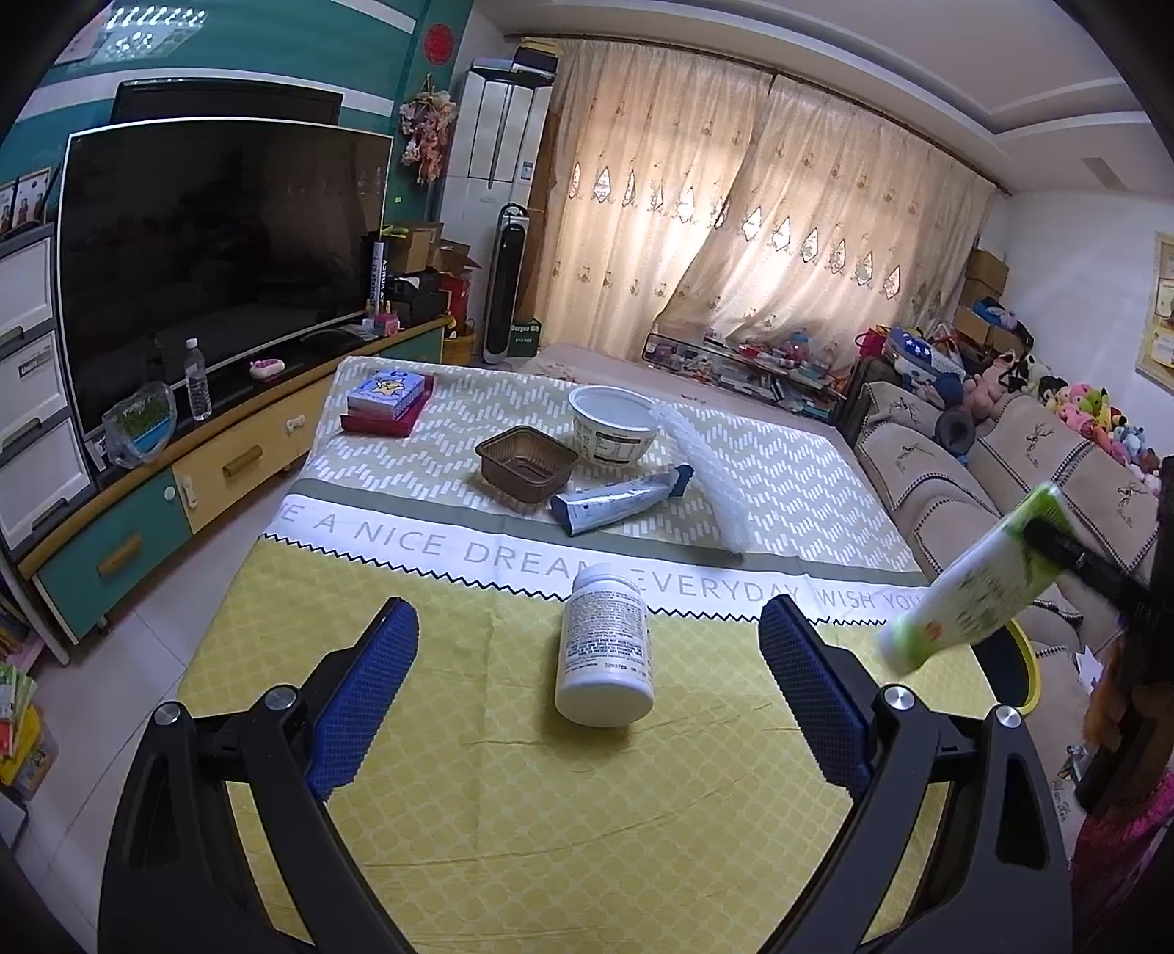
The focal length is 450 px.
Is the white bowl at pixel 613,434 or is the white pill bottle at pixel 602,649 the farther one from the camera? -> The white bowl
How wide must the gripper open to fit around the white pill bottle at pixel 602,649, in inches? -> Approximately 1.8 inches
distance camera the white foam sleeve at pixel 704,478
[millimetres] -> Approximately 336 millimetres
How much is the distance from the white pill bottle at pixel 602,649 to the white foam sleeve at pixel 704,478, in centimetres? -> Approximately 18.0 centimetres
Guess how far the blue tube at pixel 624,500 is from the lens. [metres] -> Approximately 0.350 metres
